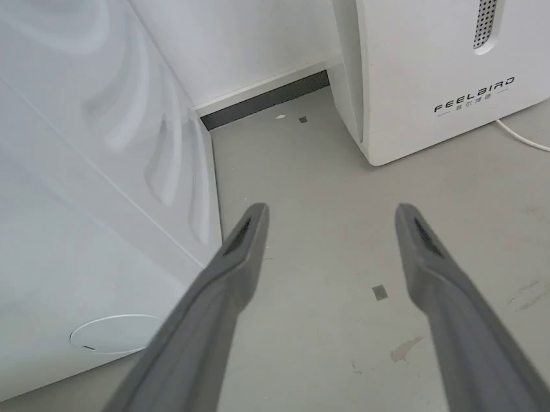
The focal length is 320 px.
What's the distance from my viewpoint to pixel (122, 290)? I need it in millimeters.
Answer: 371 mm from the camera.
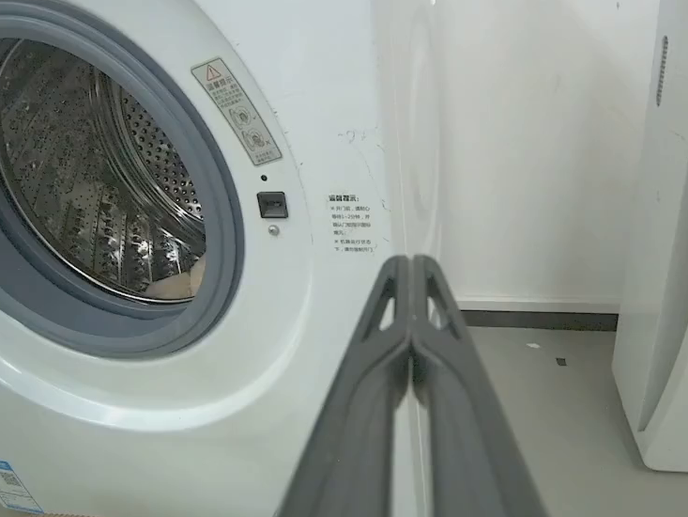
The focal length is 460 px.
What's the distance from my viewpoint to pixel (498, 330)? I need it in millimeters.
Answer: 956 mm from the camera.
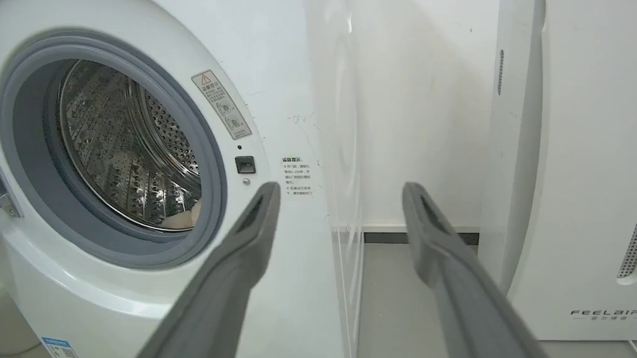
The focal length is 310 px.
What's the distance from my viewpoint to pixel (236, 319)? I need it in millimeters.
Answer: 74 mm from the camera.
